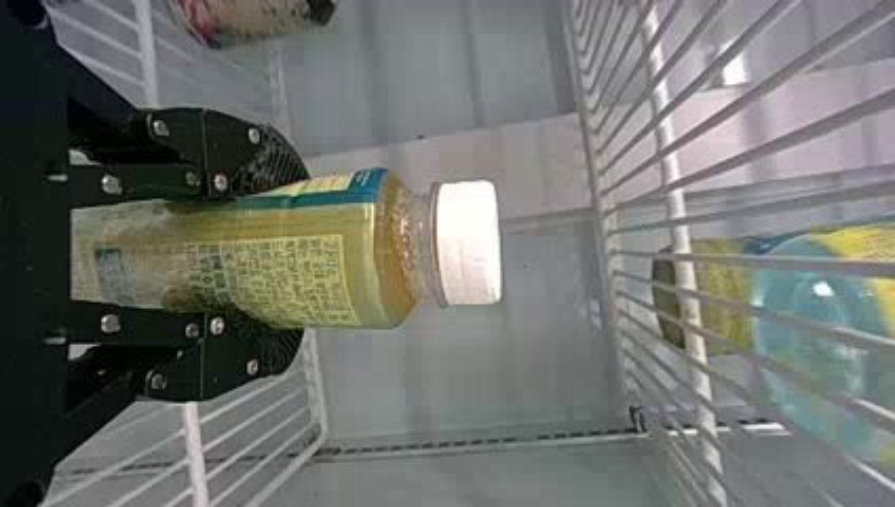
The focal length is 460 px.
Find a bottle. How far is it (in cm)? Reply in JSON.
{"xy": [324, 252], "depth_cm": 13.9}
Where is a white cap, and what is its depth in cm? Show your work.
Position in the image: (467, 227)
Edge pixels: (464, 182), (472, 302)
Apparent size = sqrt((472 - 464)**2 + (302 - 182)**2) = 120 px
Real size ~ 3.9 cm
Depth = focal length * real size / apparent size = 460 * 3.9 / 120 = 14.9 cm
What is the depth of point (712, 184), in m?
0.381
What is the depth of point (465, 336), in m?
0.429
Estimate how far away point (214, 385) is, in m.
0.134
